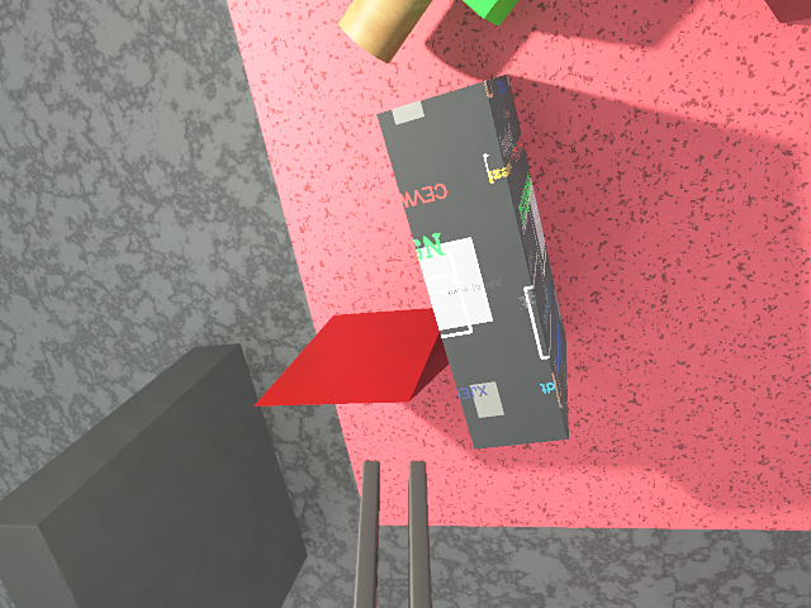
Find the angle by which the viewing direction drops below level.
64 deg
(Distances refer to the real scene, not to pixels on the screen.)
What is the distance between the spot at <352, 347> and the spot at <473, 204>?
20 cm
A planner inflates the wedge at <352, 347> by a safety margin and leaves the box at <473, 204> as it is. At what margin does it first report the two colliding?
3 cm
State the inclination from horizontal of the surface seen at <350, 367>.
90 deg
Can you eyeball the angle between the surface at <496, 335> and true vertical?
90 deg
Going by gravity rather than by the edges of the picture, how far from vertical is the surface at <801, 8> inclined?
0 deg
